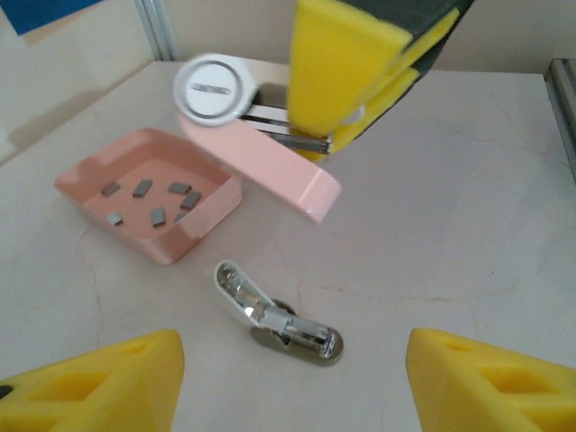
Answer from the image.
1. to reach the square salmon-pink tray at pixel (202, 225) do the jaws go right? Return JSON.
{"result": false}
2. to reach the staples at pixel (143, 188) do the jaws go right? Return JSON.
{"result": false}
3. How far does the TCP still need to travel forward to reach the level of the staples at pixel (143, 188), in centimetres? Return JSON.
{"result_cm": 31.5}
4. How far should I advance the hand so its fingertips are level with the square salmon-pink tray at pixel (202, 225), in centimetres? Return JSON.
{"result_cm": 23.3}
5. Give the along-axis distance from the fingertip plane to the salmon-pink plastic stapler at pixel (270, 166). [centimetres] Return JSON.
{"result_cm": 4.4}
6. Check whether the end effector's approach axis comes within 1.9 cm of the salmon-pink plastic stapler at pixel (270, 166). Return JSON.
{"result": false}
